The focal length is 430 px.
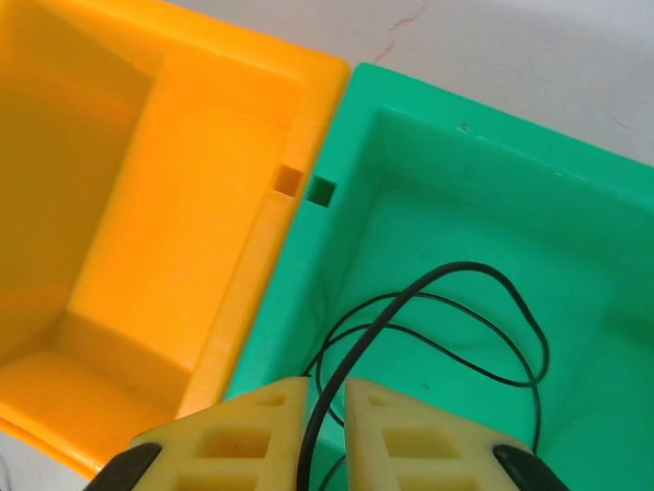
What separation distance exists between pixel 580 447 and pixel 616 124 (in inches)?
4.83

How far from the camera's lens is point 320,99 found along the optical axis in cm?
11.2

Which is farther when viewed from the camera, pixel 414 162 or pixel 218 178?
pixel 218 178

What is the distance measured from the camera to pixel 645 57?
0.168 m

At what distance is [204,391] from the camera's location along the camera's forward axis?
117 mm

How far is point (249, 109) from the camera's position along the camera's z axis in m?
0.177

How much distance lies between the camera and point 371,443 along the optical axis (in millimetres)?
65

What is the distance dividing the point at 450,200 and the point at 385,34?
3.08 inches

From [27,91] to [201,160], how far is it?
70mm

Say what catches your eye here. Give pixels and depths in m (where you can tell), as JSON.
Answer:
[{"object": "bin", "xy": [586, 201], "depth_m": 0.111}, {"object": "black wire", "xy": [455, 269]}]

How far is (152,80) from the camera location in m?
0.199

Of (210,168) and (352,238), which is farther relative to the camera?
(210,168)

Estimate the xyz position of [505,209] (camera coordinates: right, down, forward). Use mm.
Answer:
(65, -13, 158)

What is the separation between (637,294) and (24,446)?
28.8 centimetres

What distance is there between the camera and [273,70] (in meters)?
0.114

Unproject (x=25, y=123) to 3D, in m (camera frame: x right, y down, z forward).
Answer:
(-0.108, -0.044, 0.152)

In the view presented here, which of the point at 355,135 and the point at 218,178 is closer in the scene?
the point at 355,135

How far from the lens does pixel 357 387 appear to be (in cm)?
8.4
